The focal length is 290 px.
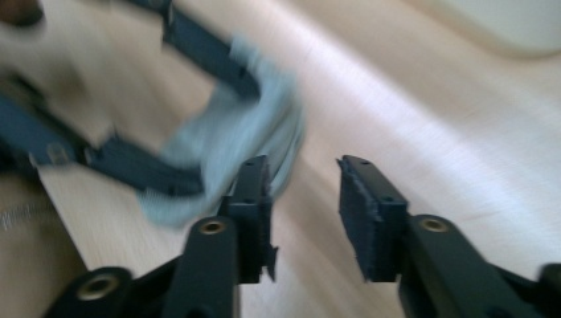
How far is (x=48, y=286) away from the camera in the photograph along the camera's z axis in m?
0.169

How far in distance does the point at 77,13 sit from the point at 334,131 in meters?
0.201

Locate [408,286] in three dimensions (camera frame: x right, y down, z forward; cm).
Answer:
(2.9, 2.9, 6.5)

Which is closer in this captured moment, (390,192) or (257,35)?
(390,192)

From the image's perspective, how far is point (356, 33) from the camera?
0.499 feet

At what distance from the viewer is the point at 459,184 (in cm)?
12.3

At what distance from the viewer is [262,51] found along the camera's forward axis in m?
0.161

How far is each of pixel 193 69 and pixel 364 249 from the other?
0.140 meters

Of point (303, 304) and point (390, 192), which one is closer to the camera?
point (390, 192)

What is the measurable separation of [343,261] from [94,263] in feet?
0.414

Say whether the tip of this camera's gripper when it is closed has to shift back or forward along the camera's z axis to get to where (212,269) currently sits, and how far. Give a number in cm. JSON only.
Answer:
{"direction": "back", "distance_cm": 6.1}

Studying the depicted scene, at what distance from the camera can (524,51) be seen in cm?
12.8

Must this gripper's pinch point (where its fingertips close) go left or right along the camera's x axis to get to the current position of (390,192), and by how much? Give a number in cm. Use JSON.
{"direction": "right", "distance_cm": 1.9}

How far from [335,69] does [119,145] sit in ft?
0.349

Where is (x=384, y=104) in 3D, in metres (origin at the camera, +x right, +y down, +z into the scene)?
(0.051, -0.026, 0.139)

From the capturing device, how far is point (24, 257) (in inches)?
6.75

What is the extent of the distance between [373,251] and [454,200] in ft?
0.242

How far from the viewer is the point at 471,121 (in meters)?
0.129

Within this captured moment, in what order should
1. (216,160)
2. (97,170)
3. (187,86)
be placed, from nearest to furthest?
1. (97,170)
2. (216,160)
3. (187,86)

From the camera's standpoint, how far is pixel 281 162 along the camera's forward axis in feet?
0.447

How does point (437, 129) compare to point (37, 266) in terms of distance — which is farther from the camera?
point (37, 266)

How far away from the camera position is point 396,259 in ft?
0.229

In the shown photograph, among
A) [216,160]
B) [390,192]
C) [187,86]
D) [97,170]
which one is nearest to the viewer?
[390,192]

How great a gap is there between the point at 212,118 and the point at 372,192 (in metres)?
0.086

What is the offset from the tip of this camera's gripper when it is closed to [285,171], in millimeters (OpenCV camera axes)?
(-6, 0, 26)

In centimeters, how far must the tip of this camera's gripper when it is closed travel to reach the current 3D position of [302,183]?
2.5

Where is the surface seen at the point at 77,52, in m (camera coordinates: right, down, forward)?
(-0.136, -0.071, 0.191)
